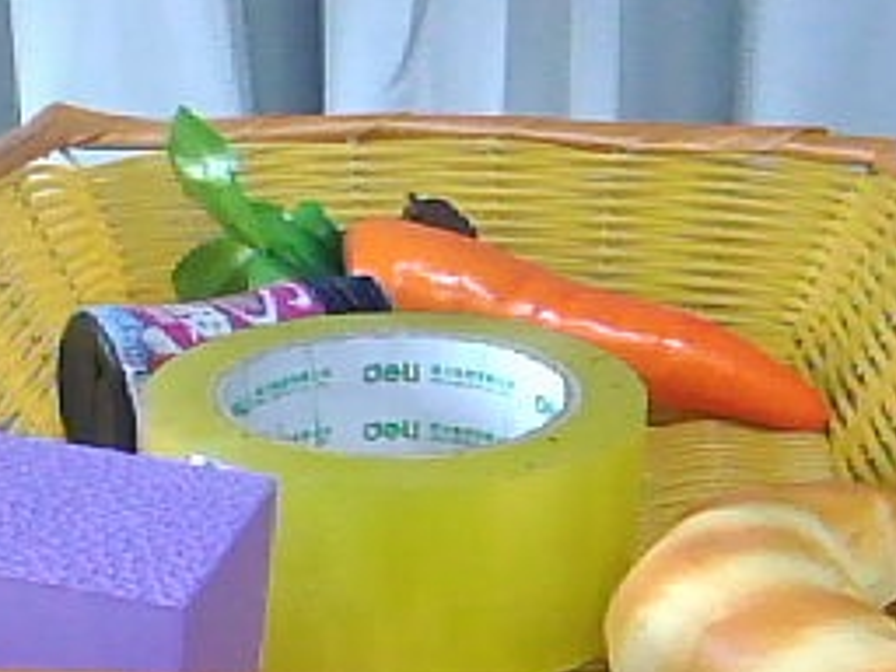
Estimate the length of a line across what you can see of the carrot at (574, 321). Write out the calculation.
Real span ~ 14.1 cm
Edges: (348, 235), (826, 417)
Span in pixels = sqrt((826 - 348)**2 + (417 - 235)**2) = 511 px
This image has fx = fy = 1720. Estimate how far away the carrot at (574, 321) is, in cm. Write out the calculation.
Distance = focal length * real span / span in pixels = 1720 * 14.1 / 511 = 47.5 cm
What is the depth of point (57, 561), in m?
0.265
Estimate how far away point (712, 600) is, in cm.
31.5
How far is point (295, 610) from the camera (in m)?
0.336
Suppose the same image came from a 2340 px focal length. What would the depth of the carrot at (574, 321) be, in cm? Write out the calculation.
Distance = focal length * real span / span in pixels = 2340 * 14.1 / 511 = 64.6 cm
